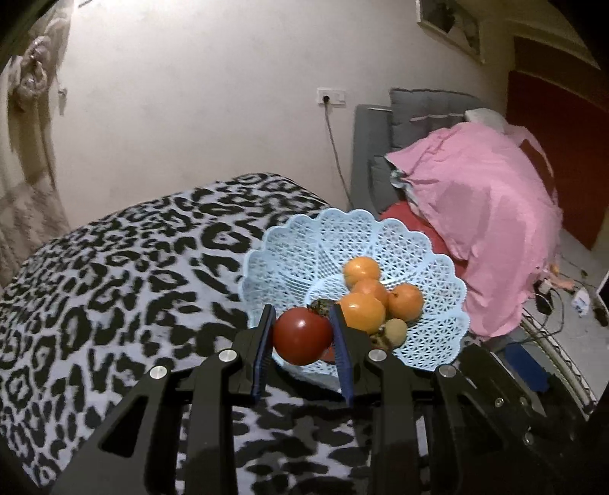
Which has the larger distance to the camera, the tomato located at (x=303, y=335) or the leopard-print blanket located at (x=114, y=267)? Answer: The leopard-print blanket
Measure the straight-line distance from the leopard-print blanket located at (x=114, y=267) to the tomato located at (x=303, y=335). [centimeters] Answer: Around 32.2 centimetres
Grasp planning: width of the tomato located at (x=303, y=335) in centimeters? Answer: Around 2.7 centimetres
